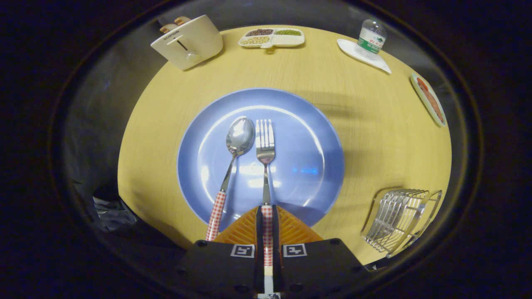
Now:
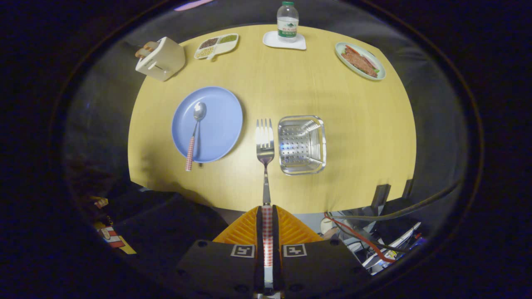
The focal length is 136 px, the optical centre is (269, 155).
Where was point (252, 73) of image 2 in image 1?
[340, 86]
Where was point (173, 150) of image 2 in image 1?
[179, 192]
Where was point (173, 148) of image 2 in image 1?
[178, 188]
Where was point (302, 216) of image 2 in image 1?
hidden
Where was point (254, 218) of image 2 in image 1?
on the gripper
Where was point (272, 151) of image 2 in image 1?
moved
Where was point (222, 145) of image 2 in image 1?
hidden
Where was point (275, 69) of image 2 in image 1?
[369, 90]
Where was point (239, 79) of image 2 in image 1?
[322, 91]
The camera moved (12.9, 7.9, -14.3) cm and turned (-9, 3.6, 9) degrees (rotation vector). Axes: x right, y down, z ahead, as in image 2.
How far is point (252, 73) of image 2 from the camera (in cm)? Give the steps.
Same point in image 1: (340, 86)
Lens distortion: too large to triangulate
Estimated depth ≈ 30.1 cm
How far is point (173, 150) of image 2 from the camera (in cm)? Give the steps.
Same point in image 1: (179, 192)
Lens distortion: too large to triangulate
Estimated depth ≈ 31.9 cm
